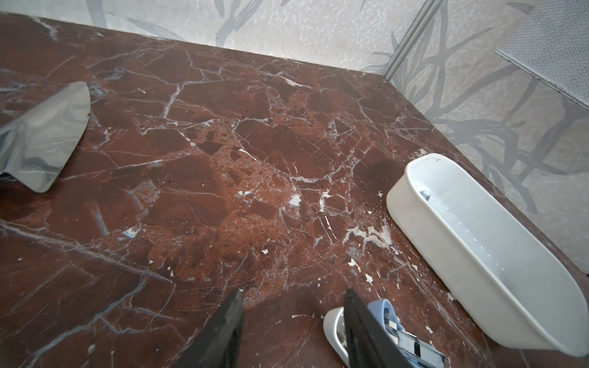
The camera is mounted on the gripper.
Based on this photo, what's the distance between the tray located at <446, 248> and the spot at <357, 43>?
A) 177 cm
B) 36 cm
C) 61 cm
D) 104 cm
C) 61 cm
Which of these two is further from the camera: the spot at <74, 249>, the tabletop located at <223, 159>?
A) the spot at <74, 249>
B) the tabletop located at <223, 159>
B) the tabletop located at <223, 159>
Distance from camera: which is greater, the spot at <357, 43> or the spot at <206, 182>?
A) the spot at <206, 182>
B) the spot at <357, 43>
B) the spot at <357, 43>
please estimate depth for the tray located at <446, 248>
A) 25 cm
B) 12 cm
A) 25 cm
